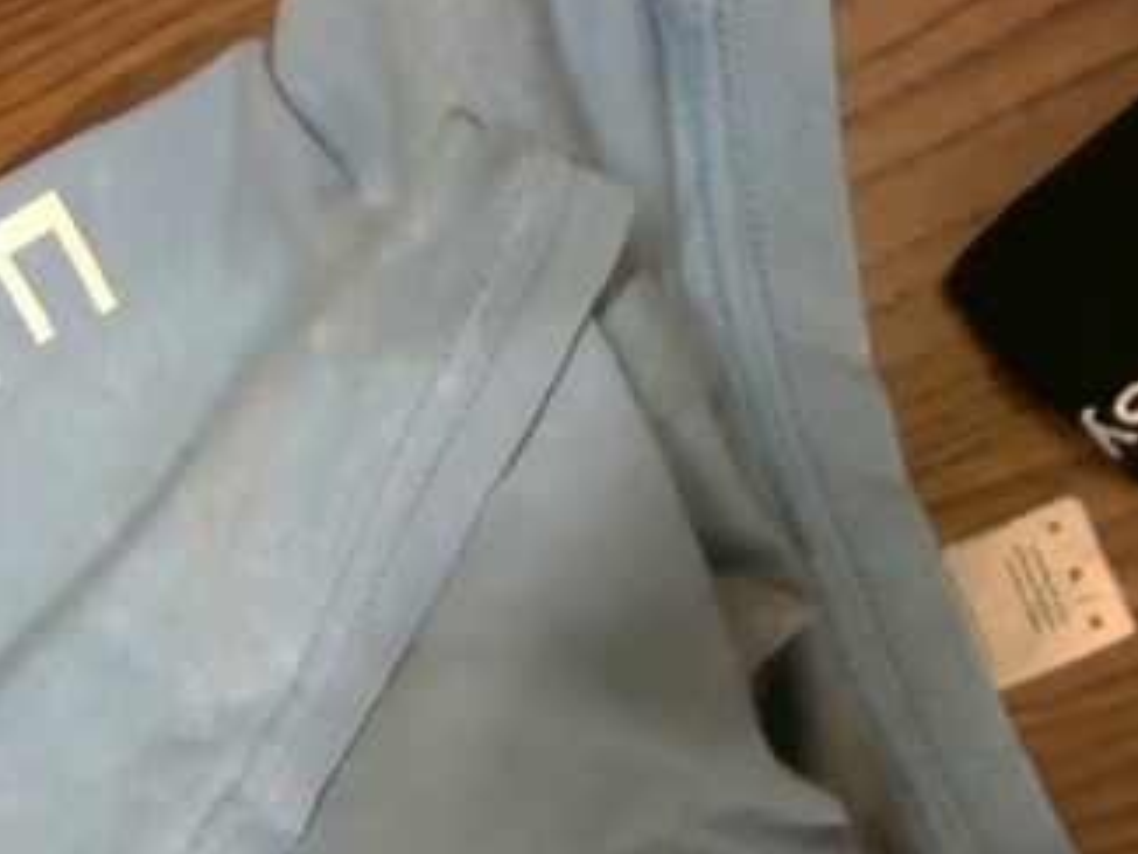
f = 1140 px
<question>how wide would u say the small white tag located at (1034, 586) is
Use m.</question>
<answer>0.024 metres</answer>
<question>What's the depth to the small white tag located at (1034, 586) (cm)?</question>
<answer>19.2 centimetres</answer>
